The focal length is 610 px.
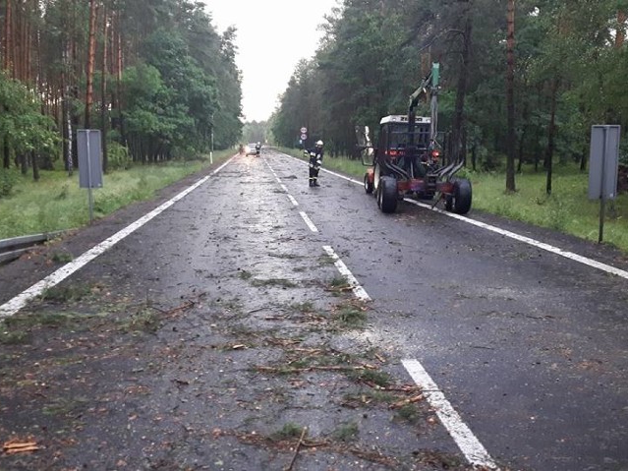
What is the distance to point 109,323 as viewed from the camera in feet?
20.0

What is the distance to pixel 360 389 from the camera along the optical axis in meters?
4.55

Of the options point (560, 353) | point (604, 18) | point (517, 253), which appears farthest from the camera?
point (604, 18)

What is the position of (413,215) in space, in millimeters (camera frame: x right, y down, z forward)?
(2574, -512, 16102)

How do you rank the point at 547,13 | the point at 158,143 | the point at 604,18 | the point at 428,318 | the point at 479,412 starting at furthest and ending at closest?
the point at 158,143, the point at 547,13, the point at 604,18, the point at 428,318, the point at 479,412

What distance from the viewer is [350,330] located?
236 inches

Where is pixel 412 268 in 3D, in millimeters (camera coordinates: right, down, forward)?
(1453, 496, 9180)

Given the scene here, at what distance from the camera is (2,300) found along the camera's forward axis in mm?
6851

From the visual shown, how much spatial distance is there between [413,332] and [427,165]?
41.0ft

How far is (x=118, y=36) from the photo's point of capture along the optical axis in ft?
140

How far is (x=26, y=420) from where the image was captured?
154 inches

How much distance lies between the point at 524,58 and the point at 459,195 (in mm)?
21297

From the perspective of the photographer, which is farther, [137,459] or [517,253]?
[517,253]

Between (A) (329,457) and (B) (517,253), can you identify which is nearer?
(A) (329,457)

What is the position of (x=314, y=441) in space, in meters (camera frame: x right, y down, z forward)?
(0.00, 1.25, 3.72)

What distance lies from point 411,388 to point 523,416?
2.60 ft

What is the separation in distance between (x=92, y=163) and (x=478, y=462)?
11.5 metres

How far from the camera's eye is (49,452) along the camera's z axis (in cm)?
349

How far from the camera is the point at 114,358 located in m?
5.10

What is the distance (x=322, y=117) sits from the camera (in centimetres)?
6899

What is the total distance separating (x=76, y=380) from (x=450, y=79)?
123 feet

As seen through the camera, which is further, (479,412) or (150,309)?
(150,309)

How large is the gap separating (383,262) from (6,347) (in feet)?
19.1
